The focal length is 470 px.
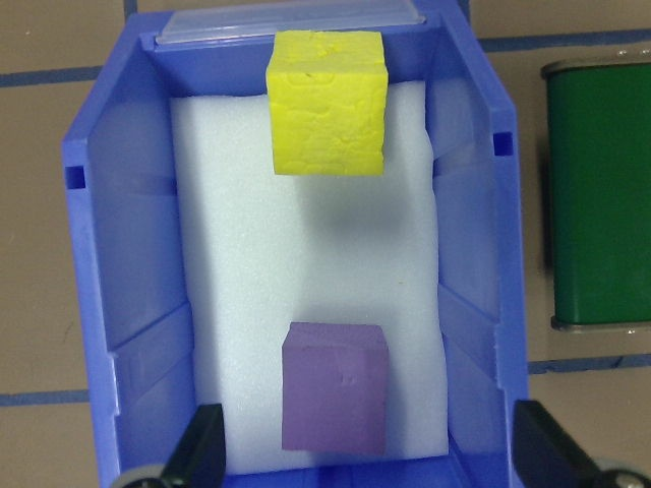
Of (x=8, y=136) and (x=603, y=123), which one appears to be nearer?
(x=603, y=123)

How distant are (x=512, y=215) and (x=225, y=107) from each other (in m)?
0.19

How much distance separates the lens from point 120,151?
9.11 inches

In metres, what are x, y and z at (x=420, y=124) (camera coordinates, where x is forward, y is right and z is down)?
(0.295, 0.057, -0.075)

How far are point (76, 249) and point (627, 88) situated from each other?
11.41 inches

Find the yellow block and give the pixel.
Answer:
(326, 103)

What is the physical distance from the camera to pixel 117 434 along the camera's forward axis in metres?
0.21

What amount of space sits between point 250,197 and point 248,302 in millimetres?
67

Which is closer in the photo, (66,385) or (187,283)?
(187,283)

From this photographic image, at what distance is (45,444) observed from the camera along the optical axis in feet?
1.15

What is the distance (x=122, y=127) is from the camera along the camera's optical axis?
23.6 centimetres

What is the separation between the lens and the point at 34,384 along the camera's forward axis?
0.35 meters

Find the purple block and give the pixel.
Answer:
(336,400)

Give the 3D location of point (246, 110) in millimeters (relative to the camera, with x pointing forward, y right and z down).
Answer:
(297, -52, -85)

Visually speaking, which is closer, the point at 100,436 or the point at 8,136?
the point at 100,436

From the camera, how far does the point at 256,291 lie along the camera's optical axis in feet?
0.98

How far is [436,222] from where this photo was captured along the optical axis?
297 mm

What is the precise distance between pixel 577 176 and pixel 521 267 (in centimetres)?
9.0

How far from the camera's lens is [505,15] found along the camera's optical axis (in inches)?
12.78
